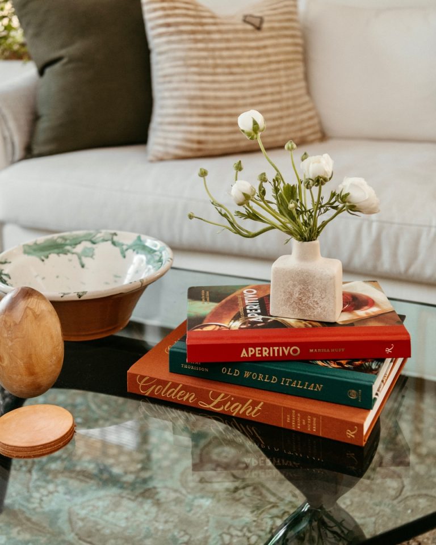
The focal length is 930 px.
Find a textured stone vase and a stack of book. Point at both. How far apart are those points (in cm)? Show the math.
Textured stone vase: at (306, 284), depth ≈ 107.1 cm
Stack of book: at (281, 362), depth ≈ 104.0 cm
Gap across the image ≈ 9.2 cm
Depth gap = 107.1 - 104.0 = 3.1 cm
Distance = sqrt(gap across the image^2 + depth gap^2) = sqrt(9.2^2 + 3.1^2) = 9.7 cm
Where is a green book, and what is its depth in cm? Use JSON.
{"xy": [295, 376], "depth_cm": 102.7}
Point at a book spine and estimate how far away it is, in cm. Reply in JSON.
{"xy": [246, 407], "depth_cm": 104.1}
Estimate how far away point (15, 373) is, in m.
1.067
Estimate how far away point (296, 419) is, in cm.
101.6
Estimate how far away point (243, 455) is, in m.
0.991
